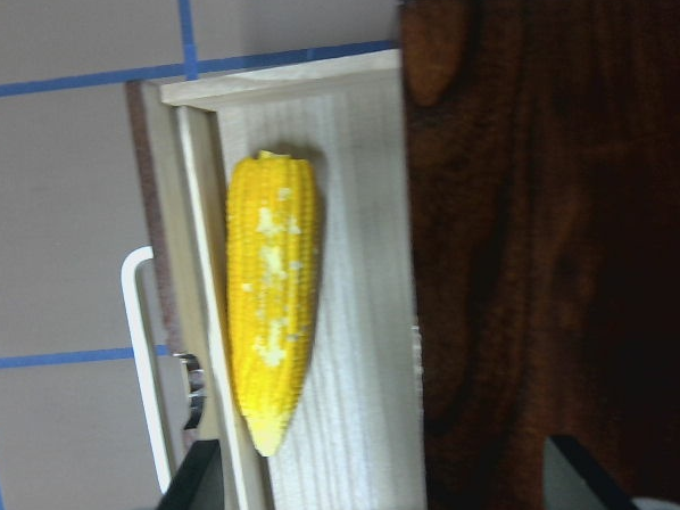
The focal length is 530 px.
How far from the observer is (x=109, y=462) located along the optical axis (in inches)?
20.49

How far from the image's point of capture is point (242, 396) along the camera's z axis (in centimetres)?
33.1

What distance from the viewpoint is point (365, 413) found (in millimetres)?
383

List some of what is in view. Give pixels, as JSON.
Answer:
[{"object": "white handle", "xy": [142, 362]}]

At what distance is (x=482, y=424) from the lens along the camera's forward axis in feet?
0.82

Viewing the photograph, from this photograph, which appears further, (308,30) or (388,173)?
(308,30)

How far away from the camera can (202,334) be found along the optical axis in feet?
1.01

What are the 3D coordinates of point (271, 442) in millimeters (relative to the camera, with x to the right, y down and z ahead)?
(-44, 120, 340)

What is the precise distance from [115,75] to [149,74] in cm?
2.9

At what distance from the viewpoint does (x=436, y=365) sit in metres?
0.25

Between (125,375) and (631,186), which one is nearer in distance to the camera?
(631,186)

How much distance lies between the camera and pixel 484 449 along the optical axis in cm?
25.3

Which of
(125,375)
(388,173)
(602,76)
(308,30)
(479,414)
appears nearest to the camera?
(602,76)

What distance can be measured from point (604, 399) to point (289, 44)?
34.8 centimetres

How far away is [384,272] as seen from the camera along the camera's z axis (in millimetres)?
360

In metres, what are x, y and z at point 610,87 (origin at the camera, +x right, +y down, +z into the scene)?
(0.115, -0.071, 0.225)

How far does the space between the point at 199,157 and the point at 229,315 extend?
9.6 centimetres

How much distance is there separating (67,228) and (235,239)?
24.5 centimetres
